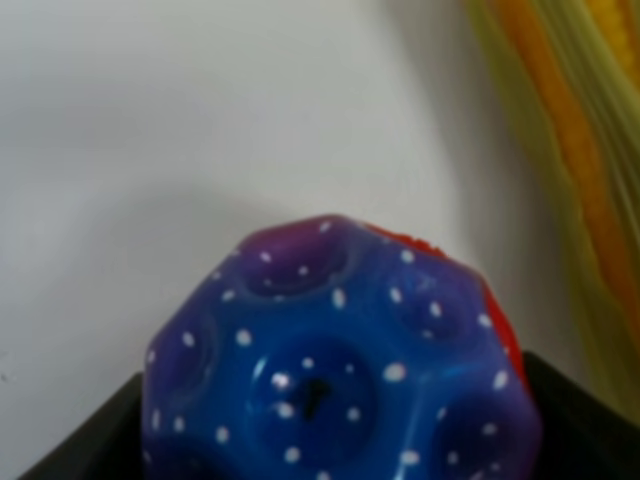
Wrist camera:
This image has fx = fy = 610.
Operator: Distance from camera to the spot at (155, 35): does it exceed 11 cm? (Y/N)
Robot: Y
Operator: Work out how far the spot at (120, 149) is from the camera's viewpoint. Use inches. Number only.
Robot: 5.9
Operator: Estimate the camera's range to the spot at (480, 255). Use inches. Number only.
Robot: 5.6
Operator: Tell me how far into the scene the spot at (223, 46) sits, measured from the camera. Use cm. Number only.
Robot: 15.0
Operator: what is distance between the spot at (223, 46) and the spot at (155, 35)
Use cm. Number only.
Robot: 1.7
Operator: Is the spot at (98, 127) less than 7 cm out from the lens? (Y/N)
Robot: N
